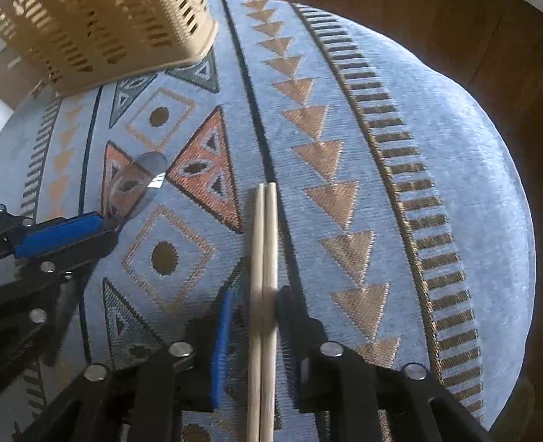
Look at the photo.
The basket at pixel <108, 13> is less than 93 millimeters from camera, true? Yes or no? No.
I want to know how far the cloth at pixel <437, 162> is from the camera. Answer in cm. Around 14.4 centimeters.
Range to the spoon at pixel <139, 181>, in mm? Around 163 millimeters.
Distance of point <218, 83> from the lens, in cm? Around 18.1 centimeters.
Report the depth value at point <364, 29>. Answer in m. Around 0.188 meters.
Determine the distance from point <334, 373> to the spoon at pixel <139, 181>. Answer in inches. Around 6.1 inches.
